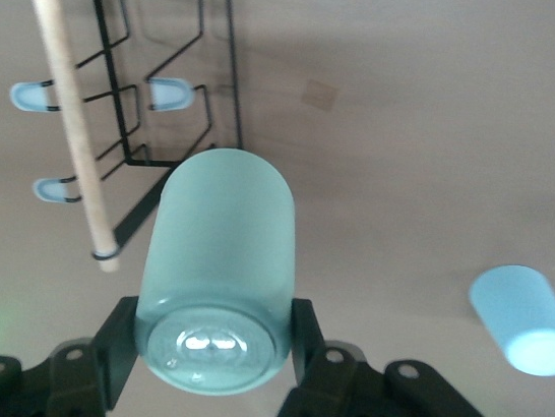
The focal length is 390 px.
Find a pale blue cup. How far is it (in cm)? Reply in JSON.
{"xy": [213, 312], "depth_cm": 12.2}
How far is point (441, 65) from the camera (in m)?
0.34
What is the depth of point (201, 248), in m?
0.14
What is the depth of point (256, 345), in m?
0.13
